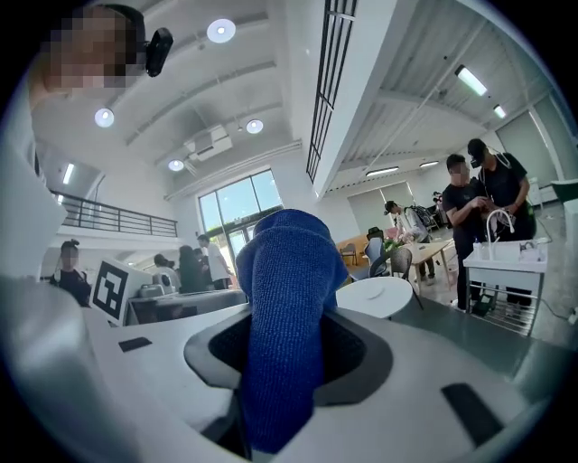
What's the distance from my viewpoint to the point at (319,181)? Roughly 142.0 in.
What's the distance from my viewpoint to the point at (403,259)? Roughly 45.0 in.
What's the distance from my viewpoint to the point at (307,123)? Roughly 132.6 in.
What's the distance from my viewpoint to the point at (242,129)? Roughly 160.2 in.
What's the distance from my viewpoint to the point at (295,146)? Roughly 187.3 in.
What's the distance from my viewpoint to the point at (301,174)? Roughly 195.7 in.
